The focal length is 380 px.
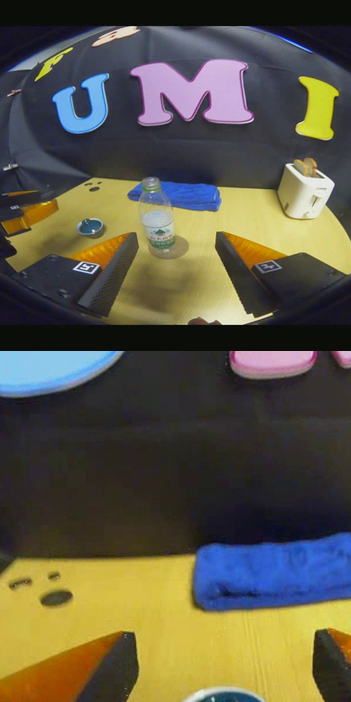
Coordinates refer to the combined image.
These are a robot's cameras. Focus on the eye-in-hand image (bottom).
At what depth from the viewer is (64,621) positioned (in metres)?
0.492

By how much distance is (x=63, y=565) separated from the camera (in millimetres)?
644

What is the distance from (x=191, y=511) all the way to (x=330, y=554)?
23.0cm

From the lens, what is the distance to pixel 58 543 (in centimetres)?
61.5

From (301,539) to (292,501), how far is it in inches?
3.57

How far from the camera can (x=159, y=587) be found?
55.5cm

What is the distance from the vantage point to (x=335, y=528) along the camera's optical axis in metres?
0.575

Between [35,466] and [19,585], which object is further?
[19,585]

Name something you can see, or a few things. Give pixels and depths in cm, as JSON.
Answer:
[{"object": "folded blue towel", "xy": [304, 567], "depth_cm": 51.8}]

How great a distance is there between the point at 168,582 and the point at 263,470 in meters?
0.239

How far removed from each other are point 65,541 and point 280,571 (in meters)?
0.350

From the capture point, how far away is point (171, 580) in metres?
0.571

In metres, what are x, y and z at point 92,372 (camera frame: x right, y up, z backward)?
(-0.109, 0.214, -0.422)

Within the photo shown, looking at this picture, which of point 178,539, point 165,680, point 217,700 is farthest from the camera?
point 178,539

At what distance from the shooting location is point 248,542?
0.596 metres

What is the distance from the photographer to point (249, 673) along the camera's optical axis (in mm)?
369

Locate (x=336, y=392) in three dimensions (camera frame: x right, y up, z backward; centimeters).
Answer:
(21.3, 19.9, -43.0)

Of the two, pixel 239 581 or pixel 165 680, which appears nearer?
pixel 165 680
